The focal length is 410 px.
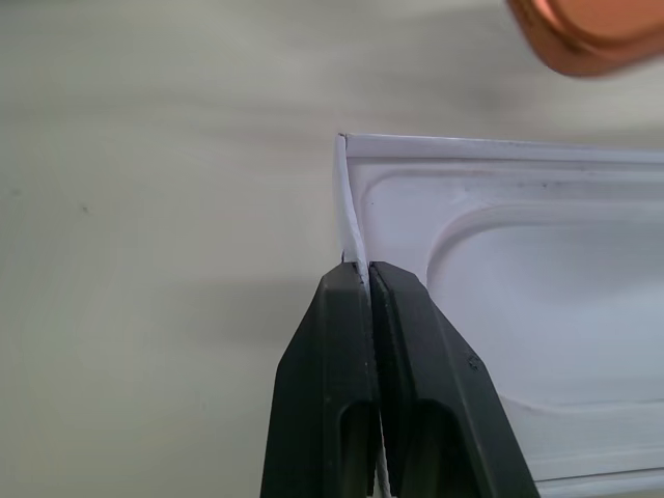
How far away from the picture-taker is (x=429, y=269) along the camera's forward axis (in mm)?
110

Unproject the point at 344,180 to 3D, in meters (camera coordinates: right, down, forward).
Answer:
(0.005, -0.019, 0.115)

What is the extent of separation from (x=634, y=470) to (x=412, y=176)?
0.290ft

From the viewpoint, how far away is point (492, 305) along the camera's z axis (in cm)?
11.0

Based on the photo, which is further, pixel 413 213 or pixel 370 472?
pixel 413 213

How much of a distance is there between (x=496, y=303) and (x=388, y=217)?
37 mm

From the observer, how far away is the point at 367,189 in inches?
4.51

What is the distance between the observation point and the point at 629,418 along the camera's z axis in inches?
3.83

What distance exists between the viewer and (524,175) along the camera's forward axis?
125 mm

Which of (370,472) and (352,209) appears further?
(352,209)

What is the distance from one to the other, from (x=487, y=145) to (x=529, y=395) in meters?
0.07

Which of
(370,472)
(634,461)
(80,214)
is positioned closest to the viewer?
(370,472)

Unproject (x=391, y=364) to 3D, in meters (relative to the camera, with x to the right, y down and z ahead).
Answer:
(0.010, 0.018, 0.064)

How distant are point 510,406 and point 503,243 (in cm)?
4.5

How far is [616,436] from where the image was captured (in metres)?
0.10

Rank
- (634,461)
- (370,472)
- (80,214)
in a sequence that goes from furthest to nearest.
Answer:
(80,214) → (634,461) → (370,472)

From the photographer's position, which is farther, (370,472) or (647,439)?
(647,439)

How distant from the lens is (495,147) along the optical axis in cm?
12.6

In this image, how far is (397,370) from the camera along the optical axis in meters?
0.06

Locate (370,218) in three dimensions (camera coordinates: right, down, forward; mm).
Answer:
(12, -8, 111)

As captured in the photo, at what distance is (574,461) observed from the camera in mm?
92

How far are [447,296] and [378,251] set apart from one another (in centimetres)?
2.2
